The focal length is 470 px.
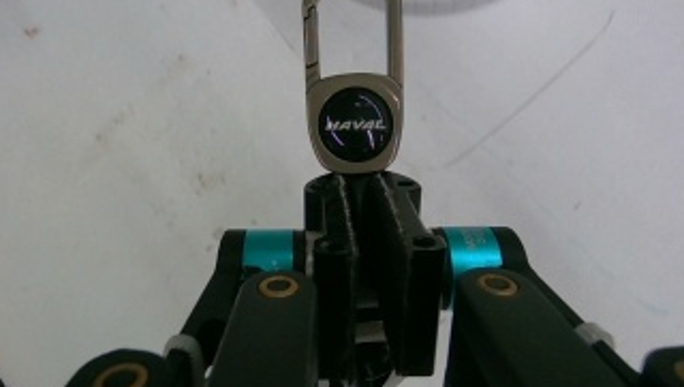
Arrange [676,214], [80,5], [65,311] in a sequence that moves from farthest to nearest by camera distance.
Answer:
[80,5]
[65,311]
[676,214]

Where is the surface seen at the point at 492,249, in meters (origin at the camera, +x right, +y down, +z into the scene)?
(0.027, 0.010, 0.085)

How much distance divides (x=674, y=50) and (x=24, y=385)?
1.299 feet

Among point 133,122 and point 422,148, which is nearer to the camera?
point 422,148

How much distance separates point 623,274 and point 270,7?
23.1 cm

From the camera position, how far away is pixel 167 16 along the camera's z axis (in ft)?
0.904

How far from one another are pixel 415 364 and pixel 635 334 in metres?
0.191

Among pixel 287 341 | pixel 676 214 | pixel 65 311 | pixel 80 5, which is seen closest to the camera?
pixel 287 341

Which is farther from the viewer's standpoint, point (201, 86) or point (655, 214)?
point (201, 86)

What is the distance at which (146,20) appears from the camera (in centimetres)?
27.7

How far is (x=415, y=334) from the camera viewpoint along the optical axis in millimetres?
81

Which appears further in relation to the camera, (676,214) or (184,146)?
(184,146)

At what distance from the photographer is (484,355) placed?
63 mm

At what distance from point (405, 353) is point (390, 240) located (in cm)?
2.0

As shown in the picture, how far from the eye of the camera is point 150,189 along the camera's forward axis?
0.866 ft

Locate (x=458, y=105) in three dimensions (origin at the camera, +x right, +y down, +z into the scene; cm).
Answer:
(6.0, -4.6, 24.8)

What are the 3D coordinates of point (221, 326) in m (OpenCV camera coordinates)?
(-0.020, 0.022, 0.075)

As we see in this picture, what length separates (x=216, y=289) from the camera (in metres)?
0.081

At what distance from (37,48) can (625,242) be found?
1.168 ft

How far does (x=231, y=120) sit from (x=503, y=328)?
224 millimetres

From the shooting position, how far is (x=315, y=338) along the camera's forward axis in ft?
0.209

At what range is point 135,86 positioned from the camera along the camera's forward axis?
0.273 metres

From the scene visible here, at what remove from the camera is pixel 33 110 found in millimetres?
280
